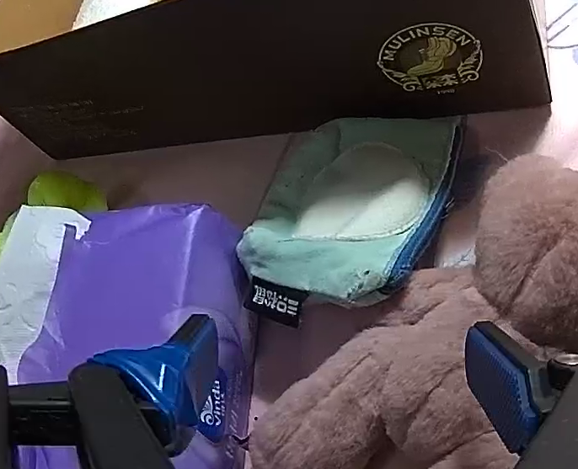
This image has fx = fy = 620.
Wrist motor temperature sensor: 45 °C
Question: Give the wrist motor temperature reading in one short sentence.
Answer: The wrist motor temperature is 45 °C.

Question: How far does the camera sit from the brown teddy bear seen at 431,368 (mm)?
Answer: 188 mm

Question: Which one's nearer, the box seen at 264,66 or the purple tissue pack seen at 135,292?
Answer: the purple tissue pack

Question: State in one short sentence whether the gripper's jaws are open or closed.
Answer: The gripper is open.

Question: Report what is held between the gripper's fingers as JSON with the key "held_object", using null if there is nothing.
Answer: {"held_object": null}

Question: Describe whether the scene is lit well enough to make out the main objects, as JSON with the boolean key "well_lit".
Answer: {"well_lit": true}

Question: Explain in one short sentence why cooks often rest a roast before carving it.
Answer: Resting lets the meat hold on to more of its juices when it is cut.

